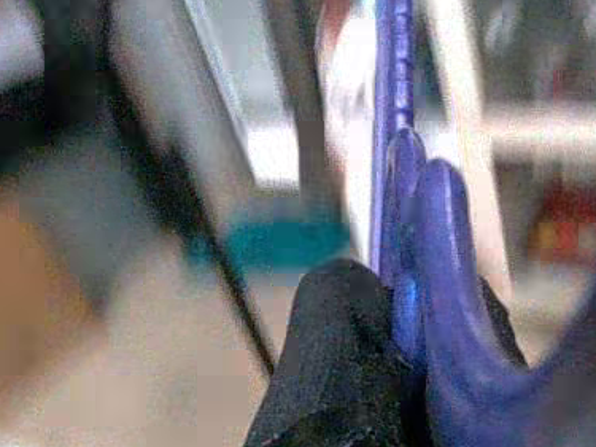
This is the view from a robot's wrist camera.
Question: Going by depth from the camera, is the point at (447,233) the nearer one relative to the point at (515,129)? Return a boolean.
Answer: True

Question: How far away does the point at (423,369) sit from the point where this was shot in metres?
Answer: 0.073

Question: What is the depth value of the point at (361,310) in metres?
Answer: 0.075

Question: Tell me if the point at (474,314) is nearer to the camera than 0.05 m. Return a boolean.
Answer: False

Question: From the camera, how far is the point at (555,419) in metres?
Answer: 0.060

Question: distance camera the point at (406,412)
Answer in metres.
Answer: 0.071

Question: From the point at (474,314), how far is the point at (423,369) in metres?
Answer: 0.009

